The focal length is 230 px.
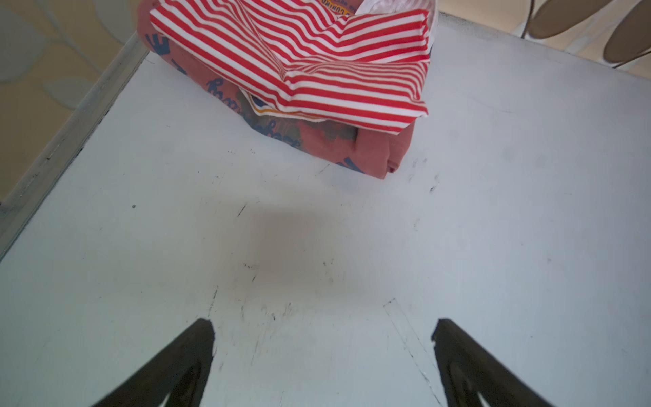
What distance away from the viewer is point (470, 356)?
73 mm

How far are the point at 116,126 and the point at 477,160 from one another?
359 millimetres

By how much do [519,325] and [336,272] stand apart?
0.165m

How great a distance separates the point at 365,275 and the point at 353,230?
37 mm

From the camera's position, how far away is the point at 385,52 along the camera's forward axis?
0.725ft

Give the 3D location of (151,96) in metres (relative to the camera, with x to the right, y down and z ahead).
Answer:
(-0.167, -0.096, 0.220)

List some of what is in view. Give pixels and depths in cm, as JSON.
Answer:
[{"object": "metal frame rail", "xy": [70, 129], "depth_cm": 24.0}, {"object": "white table", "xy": [494, 229], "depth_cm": 22.3}]

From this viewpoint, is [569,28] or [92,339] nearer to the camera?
[92,339]

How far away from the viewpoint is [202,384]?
87 millimetres

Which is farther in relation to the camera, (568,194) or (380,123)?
(568,194)

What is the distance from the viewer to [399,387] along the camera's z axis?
169 mm

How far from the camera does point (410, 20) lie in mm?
201

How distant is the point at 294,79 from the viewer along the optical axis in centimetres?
18.5

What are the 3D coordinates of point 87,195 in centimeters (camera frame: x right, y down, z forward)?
(-19.1, -0.5, 18.3)

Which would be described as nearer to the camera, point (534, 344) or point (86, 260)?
point (86, 260)

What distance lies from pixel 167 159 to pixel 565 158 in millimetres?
428

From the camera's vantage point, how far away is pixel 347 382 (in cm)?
16.5

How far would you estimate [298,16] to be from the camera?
236mm
